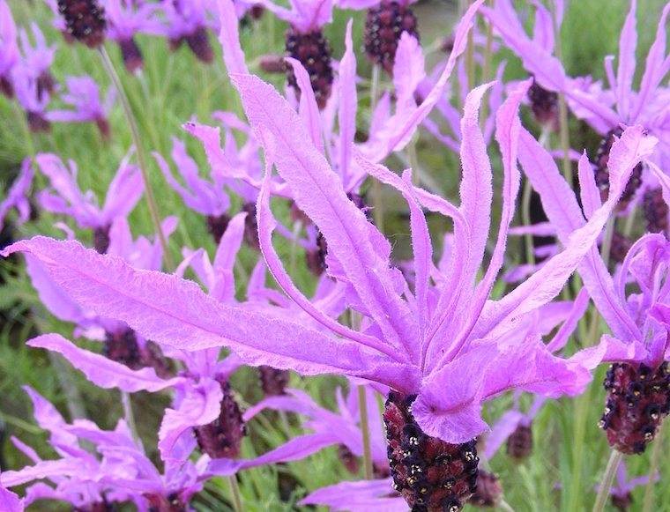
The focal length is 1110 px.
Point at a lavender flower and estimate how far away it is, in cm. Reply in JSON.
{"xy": [88, 201], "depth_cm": 30.1}
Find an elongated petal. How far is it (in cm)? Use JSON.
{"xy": [331, 213], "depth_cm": 13.3}
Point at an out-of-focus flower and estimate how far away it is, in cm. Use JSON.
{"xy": [614, 303], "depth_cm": 15.4}
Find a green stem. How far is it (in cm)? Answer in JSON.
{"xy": [139, 157], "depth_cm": 23.7}
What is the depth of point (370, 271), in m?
0.14
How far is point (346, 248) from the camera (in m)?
0.14
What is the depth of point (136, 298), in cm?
12.5
